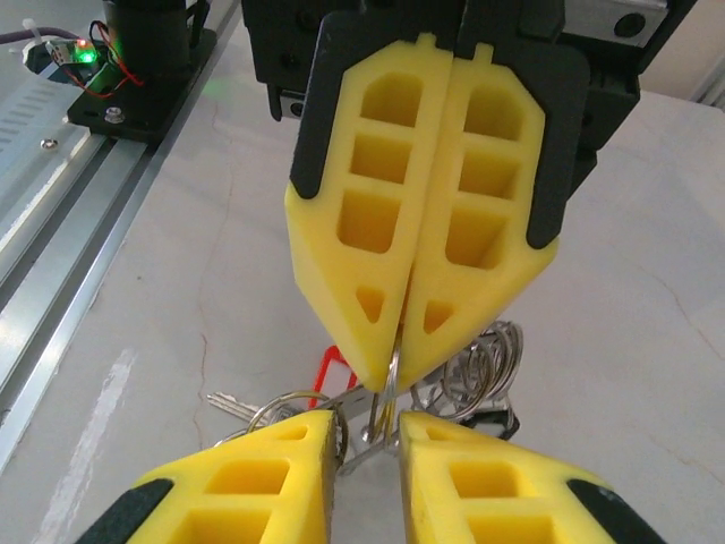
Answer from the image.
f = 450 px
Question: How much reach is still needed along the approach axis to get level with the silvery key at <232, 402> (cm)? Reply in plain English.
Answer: About 10.1 cm, forward only.

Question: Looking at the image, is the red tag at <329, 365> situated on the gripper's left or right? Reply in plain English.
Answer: Left.

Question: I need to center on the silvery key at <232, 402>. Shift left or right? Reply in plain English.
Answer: Hmm, left.

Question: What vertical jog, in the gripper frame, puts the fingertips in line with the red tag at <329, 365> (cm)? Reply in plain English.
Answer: The up/down offset of the red tag at <329, 365> from the tool axis, in the end effector's frame, is 8.5 cm down.

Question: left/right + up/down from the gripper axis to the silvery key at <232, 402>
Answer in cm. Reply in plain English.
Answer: Shift 6.7 cm to the left and 8.8 cm down.

